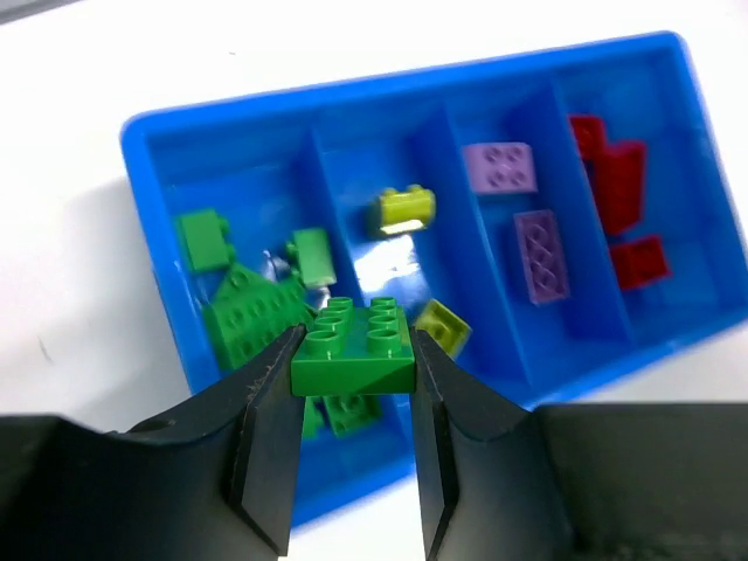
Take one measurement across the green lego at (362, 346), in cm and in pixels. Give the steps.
Physical size ≈ 3.0 cm
Edge pixels: (300, 346), (410, 346)
Size in pixels = 410 − 300 = 110 px
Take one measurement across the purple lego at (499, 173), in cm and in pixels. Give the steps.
Physical size ≈ 3.3 cm
Edge pixels: (499, 143), (499, 193)
Size in pixels = 193 − 143 = 50 px
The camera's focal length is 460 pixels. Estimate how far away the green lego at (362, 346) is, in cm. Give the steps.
Depth = focal length × physical size / size in pixels = 460 × 3.0 / 110 = 12.5 cm
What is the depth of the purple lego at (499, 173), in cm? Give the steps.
Depth = focal length × physical size / size in pixels = 460 × 3.3 / 50 = 30.4 cm
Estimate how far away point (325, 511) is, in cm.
20.8
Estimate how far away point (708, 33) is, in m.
0.425
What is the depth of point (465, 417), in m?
0.075
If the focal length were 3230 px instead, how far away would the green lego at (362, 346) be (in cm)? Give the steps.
Depth = focal length × physical size / size in pixels = 3230 × 3.0 / 110 = 88.1 cm
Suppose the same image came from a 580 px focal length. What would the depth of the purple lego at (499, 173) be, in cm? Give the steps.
Depth = focal length × physical size / size in pixels = 580 × 3.3 / 50 = 38.3 cm
